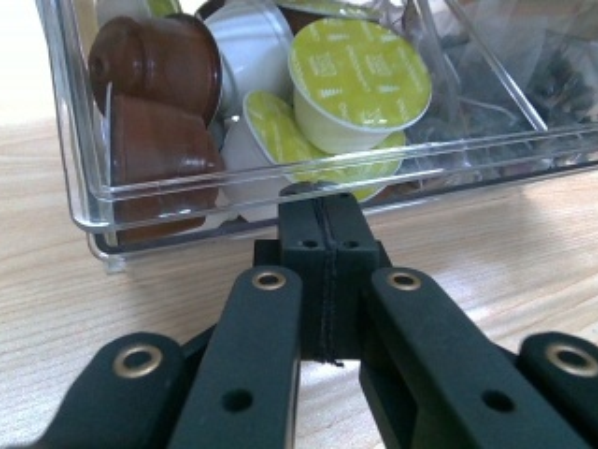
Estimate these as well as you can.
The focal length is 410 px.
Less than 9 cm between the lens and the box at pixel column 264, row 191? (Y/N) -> N.
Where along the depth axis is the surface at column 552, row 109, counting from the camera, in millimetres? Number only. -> 193
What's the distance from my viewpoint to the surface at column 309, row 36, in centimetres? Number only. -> 14.5
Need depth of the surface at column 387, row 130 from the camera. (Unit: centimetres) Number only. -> 13.5
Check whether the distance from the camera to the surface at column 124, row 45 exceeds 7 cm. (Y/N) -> Y.
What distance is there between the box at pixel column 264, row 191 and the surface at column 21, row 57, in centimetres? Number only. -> 23.7
